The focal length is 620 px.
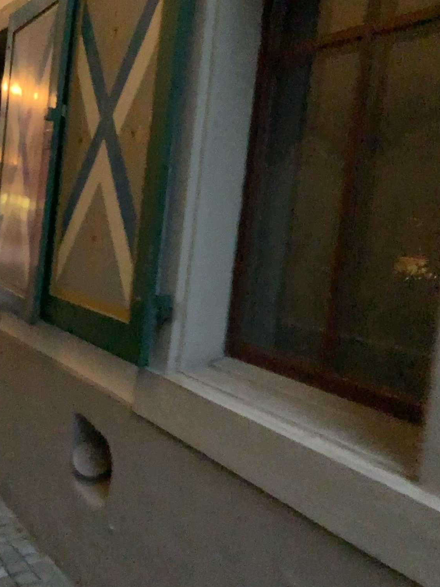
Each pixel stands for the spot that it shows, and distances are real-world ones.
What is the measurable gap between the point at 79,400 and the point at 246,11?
1598 millimetres

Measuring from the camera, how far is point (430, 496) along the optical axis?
3.89ft

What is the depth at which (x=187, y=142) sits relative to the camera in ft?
6.37

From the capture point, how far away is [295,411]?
162 centimetres

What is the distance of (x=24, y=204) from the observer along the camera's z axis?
119 inches

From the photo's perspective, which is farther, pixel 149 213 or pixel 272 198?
pixel 272 198

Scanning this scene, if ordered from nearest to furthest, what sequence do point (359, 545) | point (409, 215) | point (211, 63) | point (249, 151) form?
point (359, 545)
point (409, 215)
point (211, 63)
point (249, 151)

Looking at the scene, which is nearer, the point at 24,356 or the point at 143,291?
the point at 143,291

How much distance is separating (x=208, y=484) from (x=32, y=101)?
7.20 ft

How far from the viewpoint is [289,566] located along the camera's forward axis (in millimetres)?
1485

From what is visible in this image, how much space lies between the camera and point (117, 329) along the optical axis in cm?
216

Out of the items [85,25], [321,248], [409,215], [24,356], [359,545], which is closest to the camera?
[359,545]

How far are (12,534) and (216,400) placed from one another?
1541 millimetres

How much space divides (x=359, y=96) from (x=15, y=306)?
199 cm

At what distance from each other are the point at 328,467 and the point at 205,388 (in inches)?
21.4

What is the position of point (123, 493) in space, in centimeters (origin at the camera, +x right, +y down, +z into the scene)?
(-33, 69, 216)

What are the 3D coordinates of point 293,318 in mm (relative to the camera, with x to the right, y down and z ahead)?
(222, 75, 1899)

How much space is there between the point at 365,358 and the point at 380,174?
1.63ft

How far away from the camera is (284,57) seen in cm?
201

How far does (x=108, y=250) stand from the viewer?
2.24 meters

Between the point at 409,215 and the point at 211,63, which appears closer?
the point at 409,215

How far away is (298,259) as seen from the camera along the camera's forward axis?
6.21 ft

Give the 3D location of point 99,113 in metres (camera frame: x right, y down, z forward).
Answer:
(-0.45, -0.68, 2.31)
